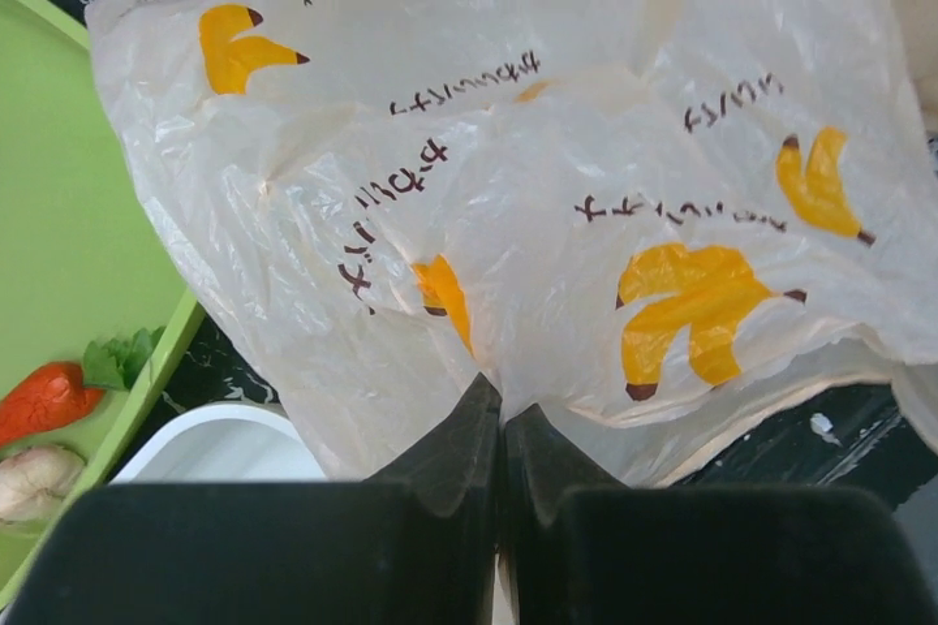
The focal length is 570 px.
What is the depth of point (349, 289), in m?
0.153
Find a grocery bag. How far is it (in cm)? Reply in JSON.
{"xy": [594, 201], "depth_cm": 14.9}
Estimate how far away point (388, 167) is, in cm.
15.3
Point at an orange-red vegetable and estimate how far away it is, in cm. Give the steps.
Location: (50, 400)
Opposite edges: (16, 386), (39, 432)
Apparent size = sqrt((39 - 16)^2 + (432 - 386)^2) = 51 px
True size: about 3.2 cm
Depth = focal length * true size / apparent size = 570 * 3.2 / 51 = 35.8 cm
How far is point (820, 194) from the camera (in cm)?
20.0
